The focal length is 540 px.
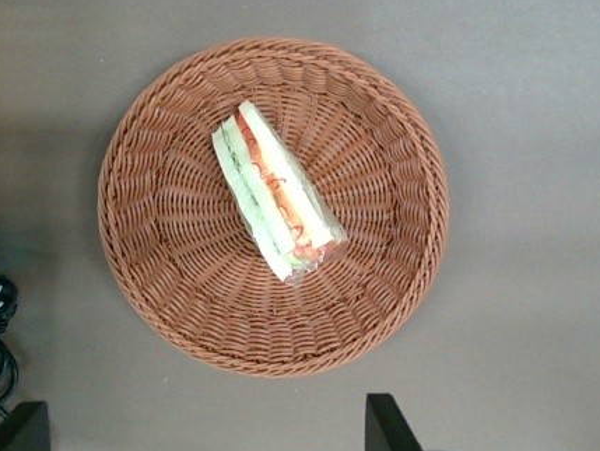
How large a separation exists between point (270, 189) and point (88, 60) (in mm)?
214

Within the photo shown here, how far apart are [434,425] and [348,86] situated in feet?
1.190

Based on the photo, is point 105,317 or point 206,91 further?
point 105,317

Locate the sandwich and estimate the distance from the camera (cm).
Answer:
(274, 191), 39.5 cm

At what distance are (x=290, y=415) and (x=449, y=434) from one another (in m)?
0.169

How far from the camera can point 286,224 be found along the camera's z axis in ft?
1.261

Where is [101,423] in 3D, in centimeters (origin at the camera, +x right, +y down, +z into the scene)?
(-21.0, 20.9, 57.0)

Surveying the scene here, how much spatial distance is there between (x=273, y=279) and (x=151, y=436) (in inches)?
8.92

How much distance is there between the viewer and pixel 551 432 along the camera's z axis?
0.576 metres

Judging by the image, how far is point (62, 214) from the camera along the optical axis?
1.660 feet

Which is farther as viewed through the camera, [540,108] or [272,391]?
[272,391]

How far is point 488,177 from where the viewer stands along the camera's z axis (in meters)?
0.500

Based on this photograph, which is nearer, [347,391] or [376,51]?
[376,51]

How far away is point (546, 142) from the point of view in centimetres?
49.2

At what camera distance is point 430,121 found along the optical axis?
1.595ft

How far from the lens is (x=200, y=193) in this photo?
0.489 meters

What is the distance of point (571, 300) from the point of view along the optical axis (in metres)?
0.535

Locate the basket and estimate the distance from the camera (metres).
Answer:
[390,292], 0.486 metres

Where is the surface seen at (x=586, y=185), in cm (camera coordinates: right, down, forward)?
(26.4, -3.7, 50.3)
